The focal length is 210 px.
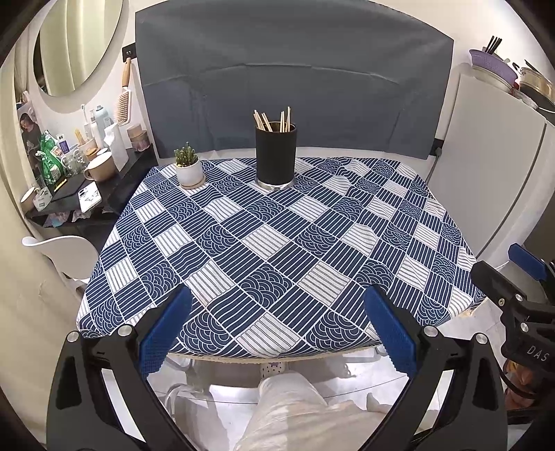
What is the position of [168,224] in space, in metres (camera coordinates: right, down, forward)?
(-0.261, -0.004, 0.468)

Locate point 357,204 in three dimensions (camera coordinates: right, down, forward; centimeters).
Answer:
(20.5, -5.4, 51.8)

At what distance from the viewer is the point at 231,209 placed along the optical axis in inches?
20.09

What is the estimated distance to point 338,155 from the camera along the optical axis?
77.8cm

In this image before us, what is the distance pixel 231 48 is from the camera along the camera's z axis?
1.557ft

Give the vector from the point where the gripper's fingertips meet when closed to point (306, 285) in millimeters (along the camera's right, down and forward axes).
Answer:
(54, 72, 239)

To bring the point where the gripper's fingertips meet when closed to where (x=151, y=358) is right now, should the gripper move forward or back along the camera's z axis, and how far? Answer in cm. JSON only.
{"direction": "back", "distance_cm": 6.8}

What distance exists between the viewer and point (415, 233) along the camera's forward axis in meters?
0.463

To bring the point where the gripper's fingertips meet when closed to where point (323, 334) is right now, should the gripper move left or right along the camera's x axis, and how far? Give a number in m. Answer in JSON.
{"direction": "right", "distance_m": 0.075}

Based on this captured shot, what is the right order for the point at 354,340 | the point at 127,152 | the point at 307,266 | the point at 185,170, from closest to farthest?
1. the point at 354,340
2. the point at 307,266
3. the point at 185,170
4. the point at 127,152

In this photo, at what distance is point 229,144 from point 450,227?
0.786m

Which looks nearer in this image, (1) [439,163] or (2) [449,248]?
(2) [449,248]

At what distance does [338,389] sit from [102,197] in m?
1.191

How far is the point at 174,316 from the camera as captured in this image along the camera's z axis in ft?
0.292

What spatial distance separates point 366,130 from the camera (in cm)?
69.8

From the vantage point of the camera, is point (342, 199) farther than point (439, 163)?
No

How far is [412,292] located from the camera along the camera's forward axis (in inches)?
13.70

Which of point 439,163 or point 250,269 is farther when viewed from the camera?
point 439,163

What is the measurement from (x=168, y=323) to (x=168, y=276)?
33.6cm

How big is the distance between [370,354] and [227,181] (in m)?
1.047

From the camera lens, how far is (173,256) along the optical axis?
40.3 cm

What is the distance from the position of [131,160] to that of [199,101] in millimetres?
310

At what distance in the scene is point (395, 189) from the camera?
0.595m

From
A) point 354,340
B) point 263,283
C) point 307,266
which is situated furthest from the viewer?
point 307,266

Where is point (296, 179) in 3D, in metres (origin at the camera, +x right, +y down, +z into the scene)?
(0.057, -0.135, 0.608)

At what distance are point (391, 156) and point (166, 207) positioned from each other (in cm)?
85.6

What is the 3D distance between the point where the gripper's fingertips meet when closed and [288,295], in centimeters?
24.1
